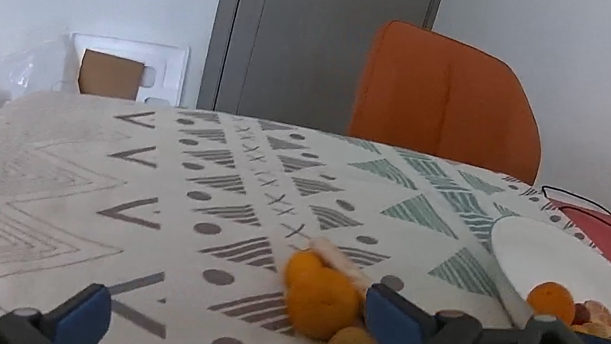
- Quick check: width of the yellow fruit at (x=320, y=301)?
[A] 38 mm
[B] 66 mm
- A
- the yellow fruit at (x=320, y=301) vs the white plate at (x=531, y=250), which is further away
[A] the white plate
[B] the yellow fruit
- A
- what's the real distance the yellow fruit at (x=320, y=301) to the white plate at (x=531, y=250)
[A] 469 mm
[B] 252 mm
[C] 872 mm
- B
